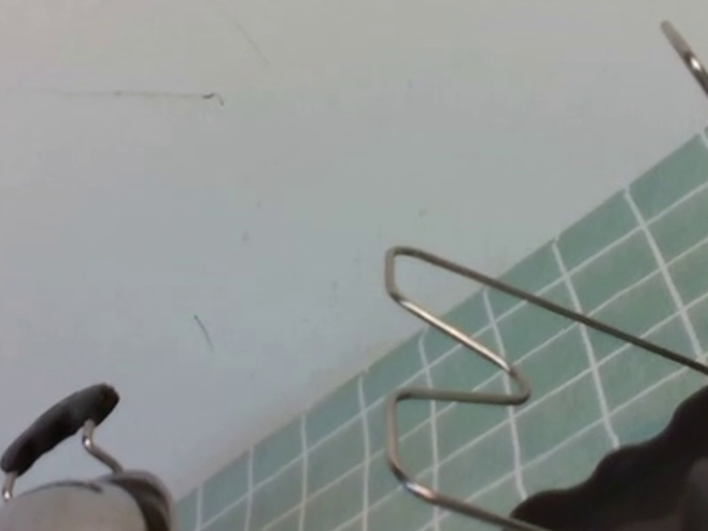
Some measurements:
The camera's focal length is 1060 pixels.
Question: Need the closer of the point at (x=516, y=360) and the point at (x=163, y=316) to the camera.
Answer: the point at (x=516, y=360)

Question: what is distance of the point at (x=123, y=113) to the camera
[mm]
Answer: approximately 579 millimeters

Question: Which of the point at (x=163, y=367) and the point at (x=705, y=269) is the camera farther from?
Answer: the point at (x=163, y=367)

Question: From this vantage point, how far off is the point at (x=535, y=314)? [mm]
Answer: approximately 581 millimeters

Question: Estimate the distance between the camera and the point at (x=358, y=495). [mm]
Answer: approximately 581 millimeters

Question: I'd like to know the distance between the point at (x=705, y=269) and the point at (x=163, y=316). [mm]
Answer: approximately 322 millimeters

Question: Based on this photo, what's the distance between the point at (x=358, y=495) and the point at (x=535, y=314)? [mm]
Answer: approximately 138 millimeters

